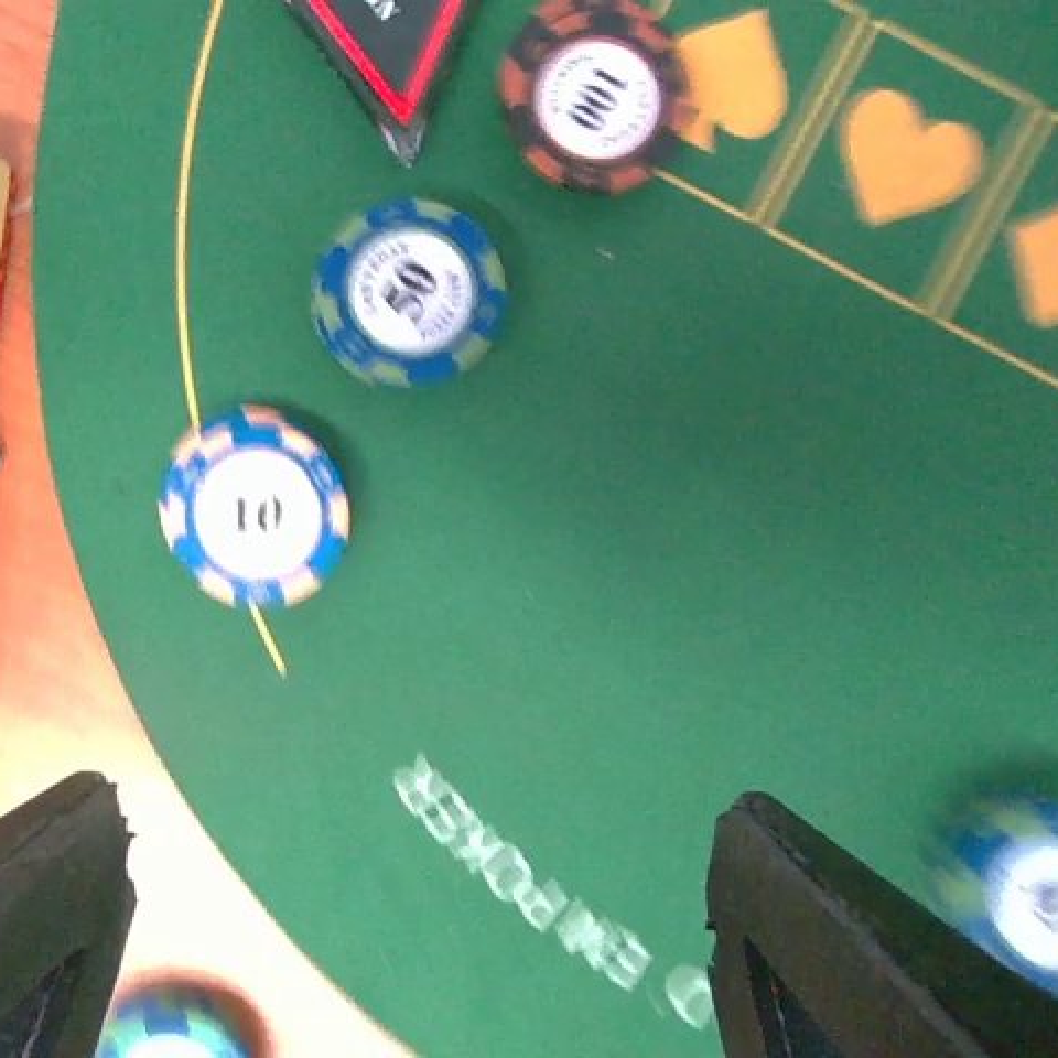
[request] Seen from the camera, does reaching the blue disc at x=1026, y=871 from its right put the hand between the chip at x=252, y=508 and the blue disc?
[reply] no
[request] If your gaze crosses the photo side to side and lands on the chip at x=252, y=508 later than the blue disc, which edge is it heading toward, left or right?
[reply] left
